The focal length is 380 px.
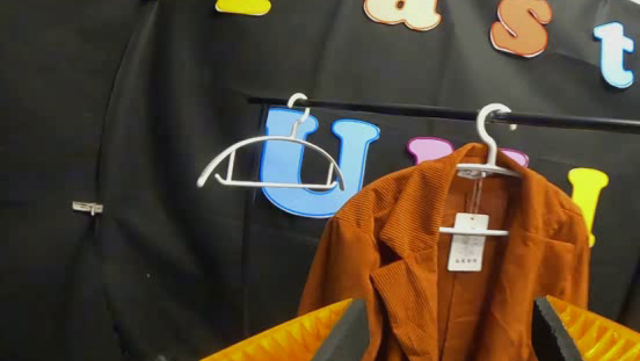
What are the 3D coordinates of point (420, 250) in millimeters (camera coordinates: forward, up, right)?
(453, -102, 122)

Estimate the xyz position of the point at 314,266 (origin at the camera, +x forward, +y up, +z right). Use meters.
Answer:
(0.478, -0.126, -0.013)

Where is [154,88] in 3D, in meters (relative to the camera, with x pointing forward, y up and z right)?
(1.061, 0.289, -0.544)

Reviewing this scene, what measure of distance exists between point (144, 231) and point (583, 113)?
1.47m

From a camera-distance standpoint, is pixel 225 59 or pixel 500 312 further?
pixel 225 59

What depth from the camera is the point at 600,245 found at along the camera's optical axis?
0.95m

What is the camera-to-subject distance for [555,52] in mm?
919

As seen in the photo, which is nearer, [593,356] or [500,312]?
[593,356]

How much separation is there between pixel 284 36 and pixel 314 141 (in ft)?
1.18

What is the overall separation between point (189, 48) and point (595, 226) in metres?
1.44

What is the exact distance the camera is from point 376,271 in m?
0.44

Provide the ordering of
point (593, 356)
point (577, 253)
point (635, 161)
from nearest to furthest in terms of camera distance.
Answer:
point (593, 356) < point (577, 253) < point (635, 161)

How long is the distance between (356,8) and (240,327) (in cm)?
119.4

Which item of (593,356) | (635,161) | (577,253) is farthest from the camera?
(635,161)

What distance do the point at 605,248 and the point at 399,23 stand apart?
107.8 cm

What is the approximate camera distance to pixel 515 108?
3.136 feet

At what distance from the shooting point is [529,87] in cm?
94.1

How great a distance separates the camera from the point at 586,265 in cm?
44.7

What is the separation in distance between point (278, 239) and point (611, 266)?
1089 millimetres

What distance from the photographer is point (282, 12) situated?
3.328ft

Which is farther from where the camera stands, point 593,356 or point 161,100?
point 161,100

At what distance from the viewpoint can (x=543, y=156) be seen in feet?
3.09

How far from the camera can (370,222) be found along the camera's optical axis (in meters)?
0.45
